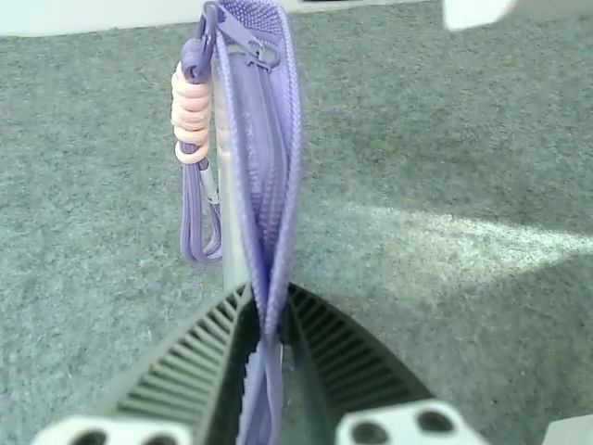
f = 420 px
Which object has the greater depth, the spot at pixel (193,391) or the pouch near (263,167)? the pouch near (263,167)
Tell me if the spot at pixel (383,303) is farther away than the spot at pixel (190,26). No
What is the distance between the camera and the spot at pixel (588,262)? Somewhere near 368mm.
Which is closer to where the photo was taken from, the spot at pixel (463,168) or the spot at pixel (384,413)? Should be the spot at pixel (384,413).
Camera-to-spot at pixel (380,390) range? That's 85mm.
